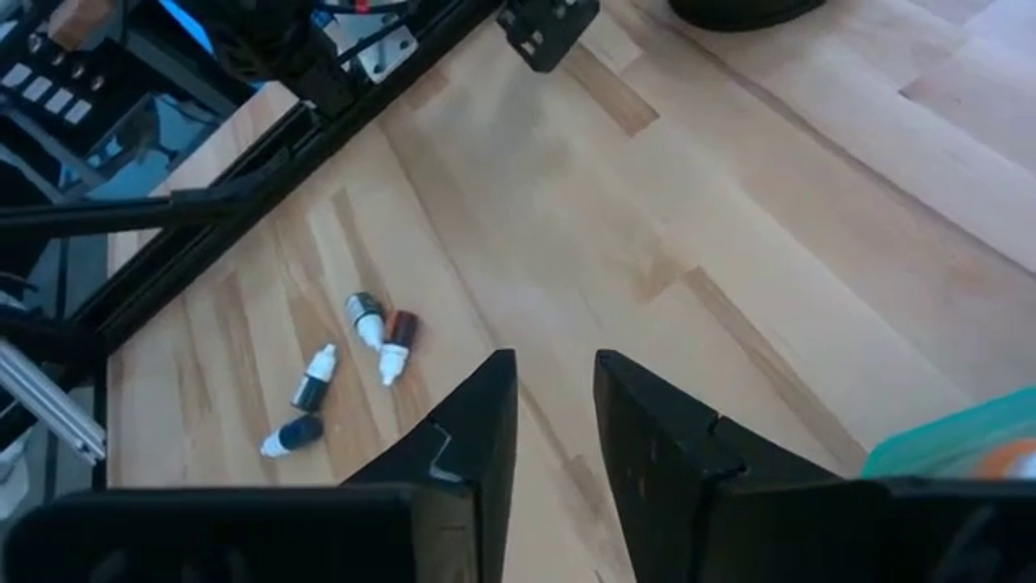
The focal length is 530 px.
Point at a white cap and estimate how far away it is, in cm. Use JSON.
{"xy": [394, 353], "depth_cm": 34.2}
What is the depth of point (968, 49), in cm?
26.1
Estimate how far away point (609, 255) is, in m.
0.312
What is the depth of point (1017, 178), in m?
0.231
